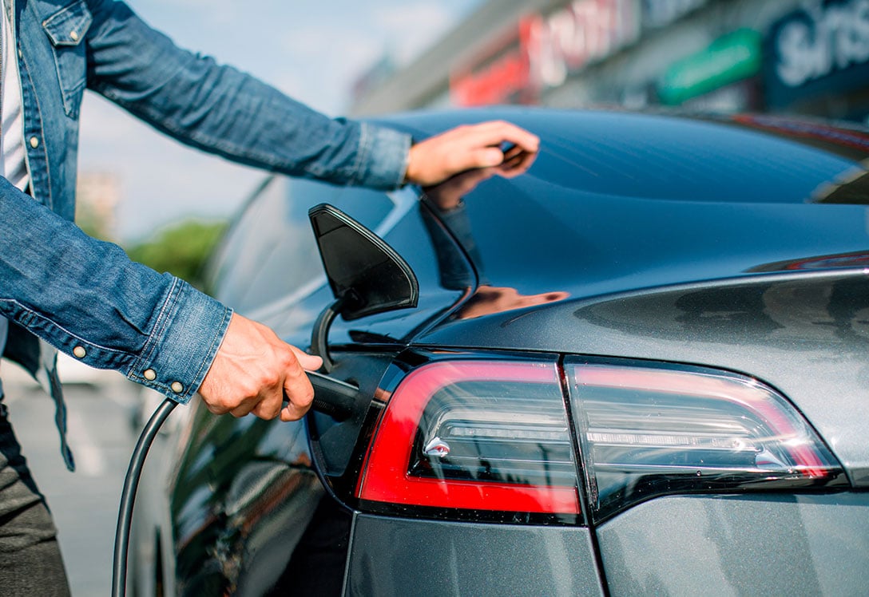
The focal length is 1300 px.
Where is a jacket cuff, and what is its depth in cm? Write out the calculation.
Position in the image: (181, 342)
Opposite edges: (159, 391), (204, 294)
Span in the image = √((204 - 159)² + (391 - 294)²) = 107 px
Actual span ≈ 10.6 cm
Depth = focal length × actual span / span in the image = 1300 × 10.6 / 107 = 128.8 cm
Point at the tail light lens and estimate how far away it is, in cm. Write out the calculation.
Position in the image: (688, 434)
Opposite edges: (578, 424), (833, 457)
Span in the image = √((833 - 578)² + (457 - 424)²) = 257 px
Actual span ≈ 22.7 cm
Depth = focal length × actual span / span in the image = 1300 × 22.7 / 257 = 114.8 cm
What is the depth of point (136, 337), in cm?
127.3
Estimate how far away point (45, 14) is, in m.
1.493
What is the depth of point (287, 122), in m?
1.784
